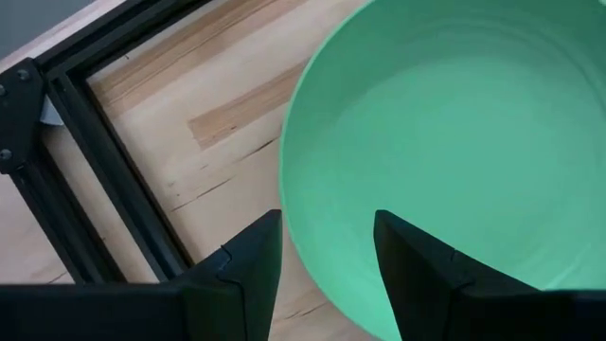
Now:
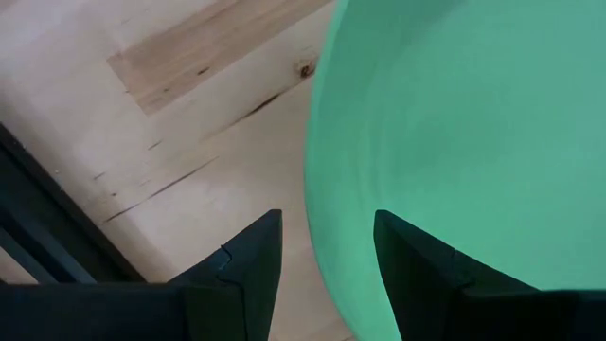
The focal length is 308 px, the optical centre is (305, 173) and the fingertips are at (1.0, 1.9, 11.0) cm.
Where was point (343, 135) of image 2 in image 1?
[306, 162]
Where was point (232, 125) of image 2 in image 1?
[246, 157]
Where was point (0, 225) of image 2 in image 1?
[123, 207]
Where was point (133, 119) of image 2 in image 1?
[194, 152]
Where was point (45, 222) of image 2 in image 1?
[144, 208]
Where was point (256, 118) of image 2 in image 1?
[259, 153]
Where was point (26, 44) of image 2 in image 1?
[149, 115]
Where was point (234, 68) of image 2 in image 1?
[249, 126]
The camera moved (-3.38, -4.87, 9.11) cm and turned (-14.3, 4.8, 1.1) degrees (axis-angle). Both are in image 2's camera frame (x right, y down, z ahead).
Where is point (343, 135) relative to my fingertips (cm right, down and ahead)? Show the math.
In image 1: (306, 162)
Lens distortion: small
With the camera's turn undone = (306, 162) rotated by (14.3, -4.8, -1.1) degrees = (279, 83)
Disparity in x = 279 − 343 = -64 px
Pixels from centre = 279 − 305 = -26 px
Depth = (focal length × move right − pixels from centre × move ahead) / disparity = (308 × (-3.38) − (-26) × 9.11) / (-64) = (-1041.04 − (-236.86)) / (-64) = -804.18 / (-64) = 12.6 cm
Right of the camera = (x − centre x) × depth / focal length = (343 − 305) × 12.6 / 308 = 1.6 cm
Down from the camera = (y − centre y) × depth / focal length = (135 − 173) × 12.6 / 308 = -1.6 cm
From the fingertips = (right, down, depth) − fingertips = (1.6, -1.6, 12.6) − (1.0, 1.9, 11.0) = (0.6, -3.5, 1.6) cm
If I closed now, would that point be between the fingertips? no
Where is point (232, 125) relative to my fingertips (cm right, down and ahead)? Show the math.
In image 1: (246, 157)
Lens distortion: small
With the camera's turn undone = (246, 157) rotated by (14.3, -4.8, -1.1) degrees = (214, 78)
Disparity in y = 78 − 125 = -47 px
Pixels from centre = 78 − 173 = -95 px
Depth = (focal length × move down − pixels from centre × move ahead) / disparity = (308 × (-4.87) − (-95) × 9.11) / (-47) = (-1499.96 − (-865.45)) / (-47) = -634.51 / (-47) = 13.5 cm
Right of the camera = (x − centre x) × depth / focal length = (232 − 305) × 13.5 / 308 = -3.2 cm
Down from the camera = (y − centre y) × depth / focal length = (125 − 173) × 13.5 / 308 = -2.1 cm
From the fingertips = (right, down, depth) − fingertips = (-3.2, -2.1, 13.5) − (1.0, 1.9, 11.0) = (-4.2, -4.0, 2.5) cm
If I closed now, would that point be between the fingertips? no
